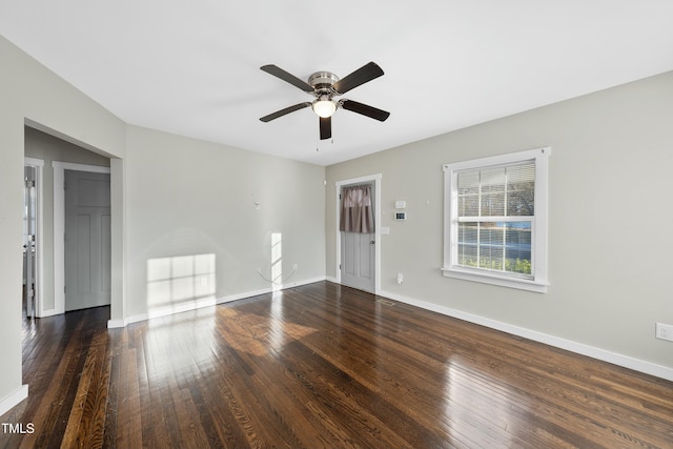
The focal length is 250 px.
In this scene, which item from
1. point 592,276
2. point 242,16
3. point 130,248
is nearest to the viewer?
point 242,16

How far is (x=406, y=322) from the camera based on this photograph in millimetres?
3229

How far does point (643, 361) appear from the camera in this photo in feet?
7.10

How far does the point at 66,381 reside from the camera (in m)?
2.02

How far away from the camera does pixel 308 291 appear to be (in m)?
4.57

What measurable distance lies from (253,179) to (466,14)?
362cm

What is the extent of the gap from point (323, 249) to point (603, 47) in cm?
462

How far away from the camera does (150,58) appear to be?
1.89m

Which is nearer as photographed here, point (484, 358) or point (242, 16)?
point (242, 16)

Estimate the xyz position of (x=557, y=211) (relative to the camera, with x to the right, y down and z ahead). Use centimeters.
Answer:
(229, -13, 259)

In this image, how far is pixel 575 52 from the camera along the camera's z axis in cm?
182

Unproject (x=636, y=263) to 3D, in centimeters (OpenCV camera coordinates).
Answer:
(265, 34, 220)

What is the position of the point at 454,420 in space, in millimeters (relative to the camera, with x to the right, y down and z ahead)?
(776, 1283, 1638)

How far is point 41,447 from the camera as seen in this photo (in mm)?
1429

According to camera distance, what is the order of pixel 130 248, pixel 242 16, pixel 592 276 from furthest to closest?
pixel 130 248 > pixel 592 276 > pixel 242 16

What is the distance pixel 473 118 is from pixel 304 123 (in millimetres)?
2033

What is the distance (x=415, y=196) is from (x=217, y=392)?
3354mm

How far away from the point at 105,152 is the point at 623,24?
4596 mm

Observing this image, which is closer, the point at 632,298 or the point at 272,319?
the point at 632,298

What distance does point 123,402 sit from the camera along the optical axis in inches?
70.7

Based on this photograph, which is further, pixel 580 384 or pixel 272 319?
pixel 272 319

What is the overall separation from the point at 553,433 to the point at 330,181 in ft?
15.2

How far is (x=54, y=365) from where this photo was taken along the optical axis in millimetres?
2227
